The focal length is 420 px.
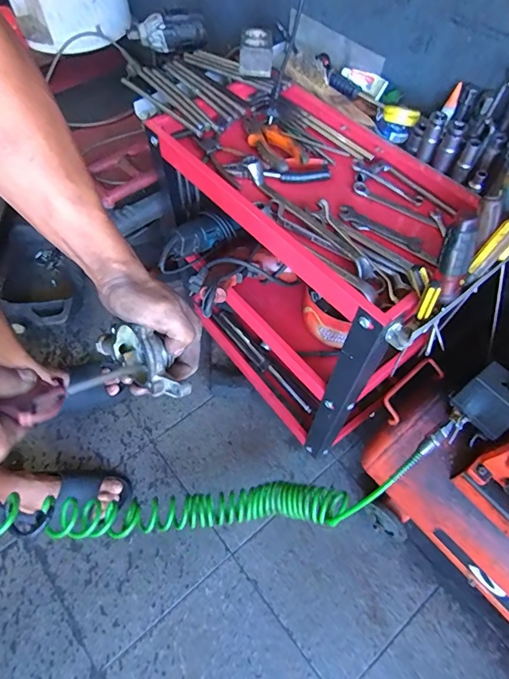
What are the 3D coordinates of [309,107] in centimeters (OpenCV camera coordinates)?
(9.0, -37.8, 68.9)

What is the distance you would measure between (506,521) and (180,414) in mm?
656

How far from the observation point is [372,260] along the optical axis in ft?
1.757

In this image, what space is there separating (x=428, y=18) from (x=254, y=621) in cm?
100.8

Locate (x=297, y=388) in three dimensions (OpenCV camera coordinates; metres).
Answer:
(0.095, 0.108, 0.925)

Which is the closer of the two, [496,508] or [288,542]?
[496,508]

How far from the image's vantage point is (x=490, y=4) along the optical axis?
0.514 m

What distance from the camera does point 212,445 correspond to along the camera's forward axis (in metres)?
0.944

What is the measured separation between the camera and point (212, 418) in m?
0.978

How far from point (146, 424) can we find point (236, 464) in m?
0.226

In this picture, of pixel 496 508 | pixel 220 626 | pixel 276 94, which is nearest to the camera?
pixel 496 508

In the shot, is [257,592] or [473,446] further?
[257,592]

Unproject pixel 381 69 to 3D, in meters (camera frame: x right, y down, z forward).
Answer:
(0.201, -0.426, 0.667)

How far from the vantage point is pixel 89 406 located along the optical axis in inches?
38.32

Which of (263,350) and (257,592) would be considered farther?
(263,350)

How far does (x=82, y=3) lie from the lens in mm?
954

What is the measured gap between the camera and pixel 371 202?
2.019 feet

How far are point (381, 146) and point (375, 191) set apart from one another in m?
0.073

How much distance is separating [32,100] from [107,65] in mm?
931

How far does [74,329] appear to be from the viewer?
3.522 ft

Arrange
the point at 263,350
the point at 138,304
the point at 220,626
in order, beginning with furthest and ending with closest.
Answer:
the point at 263,350, the point at 220,626, the point at 138,304

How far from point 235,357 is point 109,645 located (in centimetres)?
58.9

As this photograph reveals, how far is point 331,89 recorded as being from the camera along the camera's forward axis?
0.672 m
